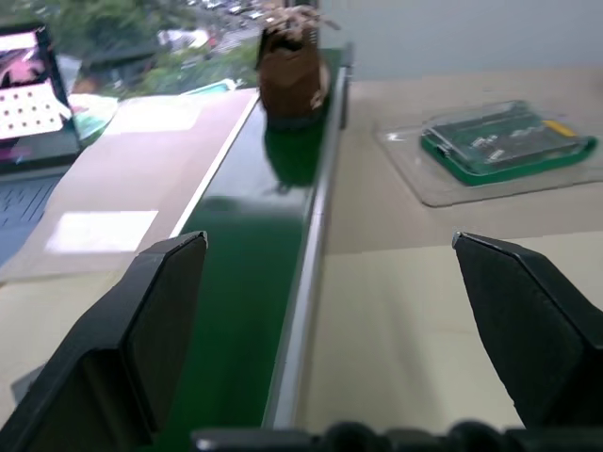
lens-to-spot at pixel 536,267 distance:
7.5 cm.
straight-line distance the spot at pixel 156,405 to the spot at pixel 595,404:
7.6 cm.
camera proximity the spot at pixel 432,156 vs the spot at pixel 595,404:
The spot at pixel 595,404.
